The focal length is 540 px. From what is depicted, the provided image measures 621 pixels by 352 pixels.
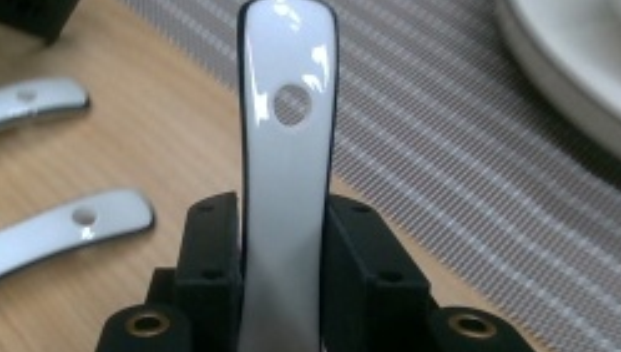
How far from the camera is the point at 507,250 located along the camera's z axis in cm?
17.4

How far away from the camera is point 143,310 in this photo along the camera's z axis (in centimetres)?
7.1

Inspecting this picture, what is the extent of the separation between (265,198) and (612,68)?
179mm

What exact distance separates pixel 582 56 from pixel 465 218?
0.089 meters

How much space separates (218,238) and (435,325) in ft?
0.115

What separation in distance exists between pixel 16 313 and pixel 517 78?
0.193m

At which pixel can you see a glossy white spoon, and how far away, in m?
[285,168], 0.091 m

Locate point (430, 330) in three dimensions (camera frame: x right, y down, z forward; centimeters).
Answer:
(1.5, 2.0, 7.3)

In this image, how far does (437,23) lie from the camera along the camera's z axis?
0.236 metres

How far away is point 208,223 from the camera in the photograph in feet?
0.302

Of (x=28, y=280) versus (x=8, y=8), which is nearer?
(x=28, y=280)

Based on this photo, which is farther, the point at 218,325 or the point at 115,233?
the point at 115,233

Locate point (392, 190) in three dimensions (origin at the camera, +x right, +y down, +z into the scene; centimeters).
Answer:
(2.6, 0.5, 18.1)

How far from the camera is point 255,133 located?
9.0cm

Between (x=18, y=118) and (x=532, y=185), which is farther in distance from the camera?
(x=532, y=185)

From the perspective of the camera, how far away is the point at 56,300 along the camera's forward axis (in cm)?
13.9

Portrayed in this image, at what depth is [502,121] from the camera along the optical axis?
0.207m

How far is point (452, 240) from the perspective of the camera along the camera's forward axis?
17.3 centimetres
